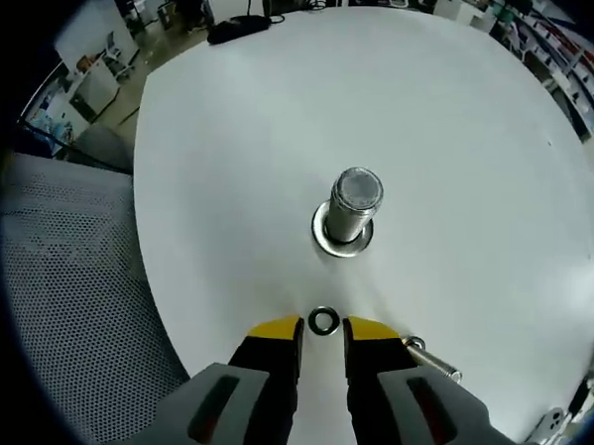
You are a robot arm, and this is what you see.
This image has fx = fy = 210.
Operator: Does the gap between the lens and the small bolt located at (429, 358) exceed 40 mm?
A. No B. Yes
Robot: B.
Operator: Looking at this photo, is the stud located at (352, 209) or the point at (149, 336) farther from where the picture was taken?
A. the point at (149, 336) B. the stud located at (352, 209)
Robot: A.
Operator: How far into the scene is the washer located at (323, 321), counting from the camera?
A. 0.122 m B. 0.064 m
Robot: A.
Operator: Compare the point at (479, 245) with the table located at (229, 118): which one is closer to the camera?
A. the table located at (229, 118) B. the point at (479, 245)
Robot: B.
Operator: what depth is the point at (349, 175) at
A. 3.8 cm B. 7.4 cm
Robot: B.
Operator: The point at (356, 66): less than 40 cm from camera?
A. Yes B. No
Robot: A.
